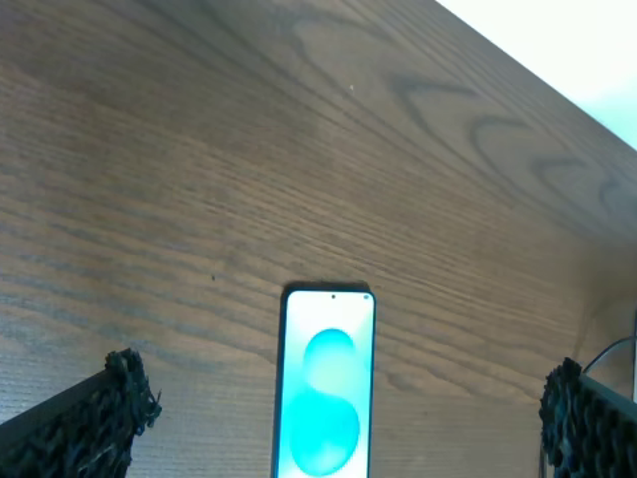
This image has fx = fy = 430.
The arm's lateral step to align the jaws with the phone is 1.4 cm to the left.
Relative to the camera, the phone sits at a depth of 30.4 cm.
